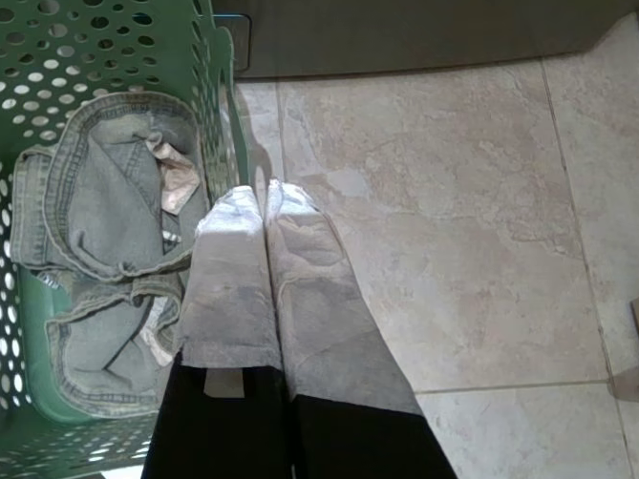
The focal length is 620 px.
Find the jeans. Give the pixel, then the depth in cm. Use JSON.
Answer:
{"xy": [113, 208], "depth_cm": 64.9}

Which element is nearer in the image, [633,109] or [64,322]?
[64,322]

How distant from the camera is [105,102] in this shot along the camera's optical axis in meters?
0.632

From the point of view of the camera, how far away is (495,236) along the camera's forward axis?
0.755m

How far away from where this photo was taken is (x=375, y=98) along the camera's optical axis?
782 millimetres

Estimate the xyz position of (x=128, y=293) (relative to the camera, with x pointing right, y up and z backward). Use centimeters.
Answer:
(-21.0, -5.9, -65.0)

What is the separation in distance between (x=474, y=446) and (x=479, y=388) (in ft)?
0.198

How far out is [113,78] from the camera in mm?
622

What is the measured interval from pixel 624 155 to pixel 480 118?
0.562 feet

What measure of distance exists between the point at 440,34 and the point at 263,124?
0.731 feet

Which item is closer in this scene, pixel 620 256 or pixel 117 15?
pixel 117 15

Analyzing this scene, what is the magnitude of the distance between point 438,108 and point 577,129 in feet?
0.545

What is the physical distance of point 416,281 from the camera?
2.394 feet

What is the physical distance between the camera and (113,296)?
2.128ft

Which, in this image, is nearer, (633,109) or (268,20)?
(268,20)

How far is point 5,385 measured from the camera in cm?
56.4

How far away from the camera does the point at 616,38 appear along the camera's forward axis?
84.1 cm

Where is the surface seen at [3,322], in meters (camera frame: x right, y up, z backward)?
(-0.325, -0.086, -0.588)
